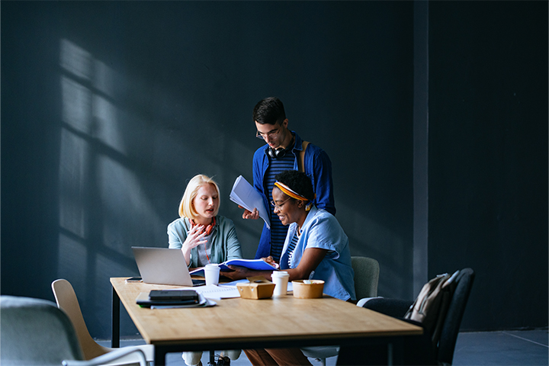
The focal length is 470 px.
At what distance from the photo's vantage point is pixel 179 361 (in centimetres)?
331

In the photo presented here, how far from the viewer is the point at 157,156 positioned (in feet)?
13.0

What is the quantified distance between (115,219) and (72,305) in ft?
5.89

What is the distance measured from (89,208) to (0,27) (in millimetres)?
1594

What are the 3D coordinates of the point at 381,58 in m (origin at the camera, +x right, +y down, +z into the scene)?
(0.97, -1.13, 4.32)

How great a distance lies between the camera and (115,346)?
243 cm

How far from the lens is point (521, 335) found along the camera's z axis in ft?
13.6

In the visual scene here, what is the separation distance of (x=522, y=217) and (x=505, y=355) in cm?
136

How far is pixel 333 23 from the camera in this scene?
4.25 metres

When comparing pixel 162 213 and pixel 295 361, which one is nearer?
pixel 295 361

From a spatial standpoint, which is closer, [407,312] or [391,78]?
[407,312]

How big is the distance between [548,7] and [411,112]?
5.21 ft

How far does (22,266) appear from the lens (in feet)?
12.3

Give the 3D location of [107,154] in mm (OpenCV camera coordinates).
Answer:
(-1363, -234, 3885)

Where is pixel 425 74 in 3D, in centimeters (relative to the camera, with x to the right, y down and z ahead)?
(134, -97, 423)

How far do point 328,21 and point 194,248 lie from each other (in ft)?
8.28

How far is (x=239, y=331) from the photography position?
126cm

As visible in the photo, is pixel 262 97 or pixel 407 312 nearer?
pixel 407 312

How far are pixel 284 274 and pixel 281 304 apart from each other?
21 cm

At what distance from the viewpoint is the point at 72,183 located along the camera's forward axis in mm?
3826

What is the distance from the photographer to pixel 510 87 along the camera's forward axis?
4312 mm
